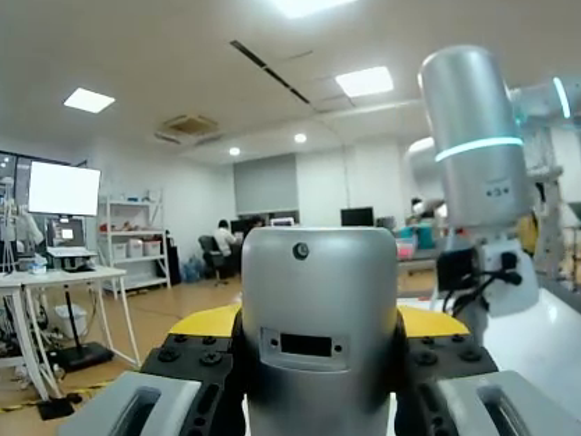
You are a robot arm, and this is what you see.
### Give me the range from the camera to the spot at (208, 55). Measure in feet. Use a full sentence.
The scene depth at the spot at (208, 55) is 8.1 ft.

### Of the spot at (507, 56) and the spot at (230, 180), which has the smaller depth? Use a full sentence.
Comparing the spot at (507, 56) with the spot at (230, 180), the nearer to the camera is the spot at (507, 56).

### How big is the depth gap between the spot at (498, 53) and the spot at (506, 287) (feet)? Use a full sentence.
The front-to-back separation from the spot at (506, 287) back to the spot at (498, 53) is 6.7 ft.

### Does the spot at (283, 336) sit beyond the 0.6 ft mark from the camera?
no

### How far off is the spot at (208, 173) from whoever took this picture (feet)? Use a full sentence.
The estimated depth of the spot at (208, 173) from the camera is 19.4 ft.

